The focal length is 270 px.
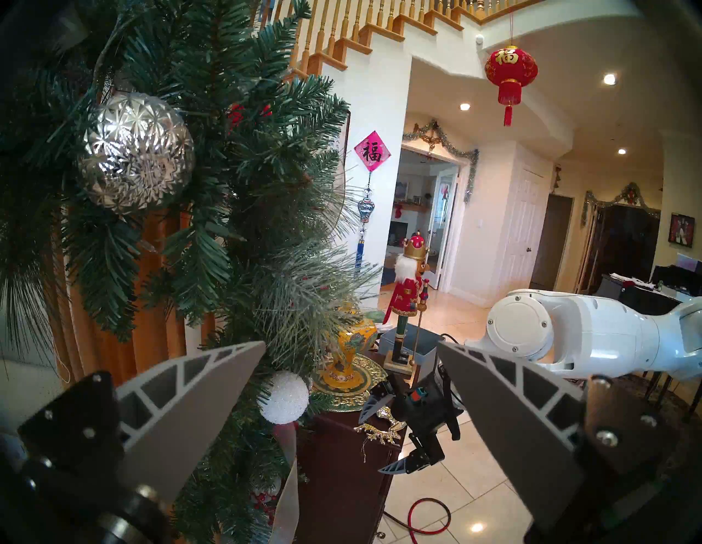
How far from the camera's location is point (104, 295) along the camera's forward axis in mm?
199

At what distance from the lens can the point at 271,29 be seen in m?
0.202
